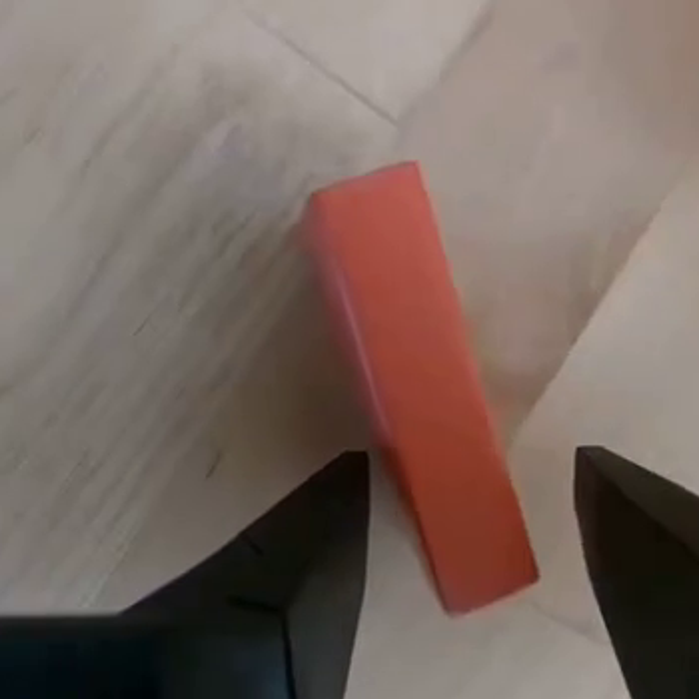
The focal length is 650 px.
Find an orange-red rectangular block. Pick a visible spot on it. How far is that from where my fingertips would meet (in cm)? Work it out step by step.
Where the fingertips would meet: pixel (462, 472), depth ≈ 10.9 cm
Orange-red rectangular block: pixel (418, 380), depth ≈ 8.7 cm
Forward = object depth − fingertip depth = 8.7 − 10.9 = -2.2 cm
Right of the fingertips ≈ -0.8 cm
Down from the fingertips ≈ -1.6 cm
Straight-line distance = √(forward² + right² + down²) = √((-2.2)² + (-0.8)² + (-1.6)²) = 2.8 cm
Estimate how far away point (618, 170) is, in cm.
11.5
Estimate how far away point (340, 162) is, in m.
0.10
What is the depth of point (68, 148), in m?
0.10
